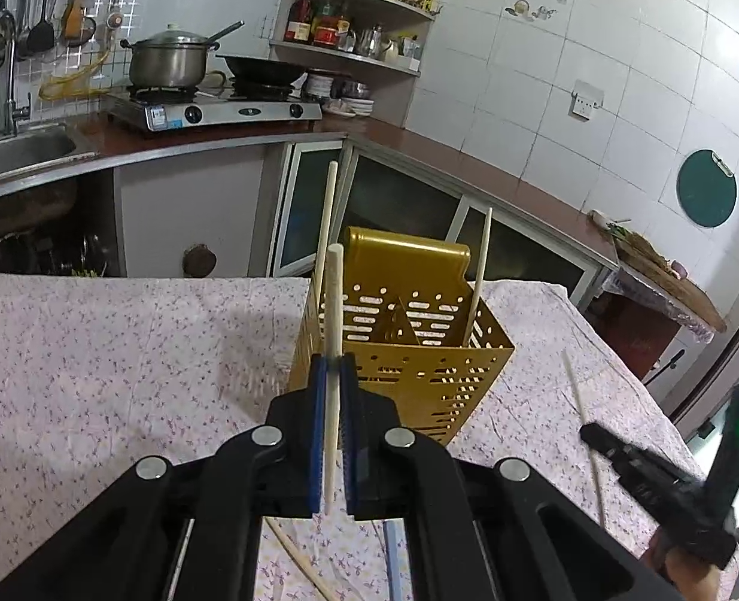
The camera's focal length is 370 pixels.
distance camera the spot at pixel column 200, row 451 approximately 254 millimetres
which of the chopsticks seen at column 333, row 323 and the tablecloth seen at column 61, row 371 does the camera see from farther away the tablecloth
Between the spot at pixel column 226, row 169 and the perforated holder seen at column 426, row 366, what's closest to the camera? the perforated holder seen at column 426, row 366
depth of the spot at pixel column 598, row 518 approximately 288 millimetres
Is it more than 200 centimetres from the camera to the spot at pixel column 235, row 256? no
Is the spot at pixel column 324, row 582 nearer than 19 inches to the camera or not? yes
